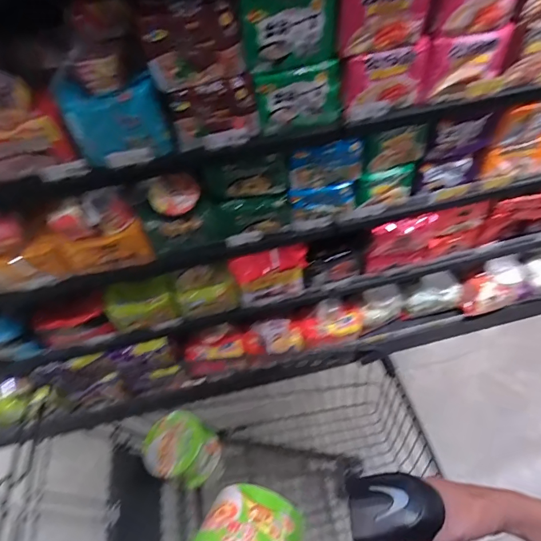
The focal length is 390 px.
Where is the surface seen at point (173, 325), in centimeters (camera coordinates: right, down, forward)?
(-31.2, 17.8, 127.1)

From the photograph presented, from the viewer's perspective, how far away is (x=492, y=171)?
1.071 m

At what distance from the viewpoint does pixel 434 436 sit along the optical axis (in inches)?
53.70

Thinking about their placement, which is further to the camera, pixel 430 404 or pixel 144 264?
pixel 430 404

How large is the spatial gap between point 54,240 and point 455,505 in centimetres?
93.8

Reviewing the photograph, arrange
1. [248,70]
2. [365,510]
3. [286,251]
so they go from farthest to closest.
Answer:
[286,251] > [248,70] > [365,510]

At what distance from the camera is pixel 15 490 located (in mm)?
623

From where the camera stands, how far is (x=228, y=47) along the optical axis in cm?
74.2

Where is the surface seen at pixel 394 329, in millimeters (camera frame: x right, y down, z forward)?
(487, 233, 1552)

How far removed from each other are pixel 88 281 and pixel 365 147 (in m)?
0.797

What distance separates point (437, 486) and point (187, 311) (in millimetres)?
934

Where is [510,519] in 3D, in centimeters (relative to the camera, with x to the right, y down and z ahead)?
(25.7, 26.6, 42.2)

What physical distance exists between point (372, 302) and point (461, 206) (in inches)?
18.73

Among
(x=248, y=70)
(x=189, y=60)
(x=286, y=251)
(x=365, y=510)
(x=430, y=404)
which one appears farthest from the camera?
(x=430, y=404)

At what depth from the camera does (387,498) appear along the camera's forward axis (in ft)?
1.400

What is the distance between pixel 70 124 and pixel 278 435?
2.908 feet

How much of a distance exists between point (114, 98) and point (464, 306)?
1.361m

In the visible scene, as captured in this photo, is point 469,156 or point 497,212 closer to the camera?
point 469,156

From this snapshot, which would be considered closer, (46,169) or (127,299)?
(46,169)

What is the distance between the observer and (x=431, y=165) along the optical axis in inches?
40.37

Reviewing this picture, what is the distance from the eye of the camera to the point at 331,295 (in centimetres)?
133.9

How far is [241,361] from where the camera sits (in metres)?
1.508

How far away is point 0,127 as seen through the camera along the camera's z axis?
0.741 meters
